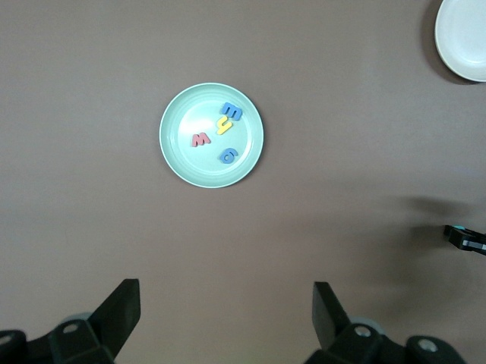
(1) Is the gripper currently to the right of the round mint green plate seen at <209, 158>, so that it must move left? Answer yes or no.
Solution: yes
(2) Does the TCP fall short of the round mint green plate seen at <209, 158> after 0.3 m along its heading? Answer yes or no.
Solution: yes
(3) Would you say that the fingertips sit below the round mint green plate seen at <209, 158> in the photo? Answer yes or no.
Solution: yes
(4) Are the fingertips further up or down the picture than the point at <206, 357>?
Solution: up
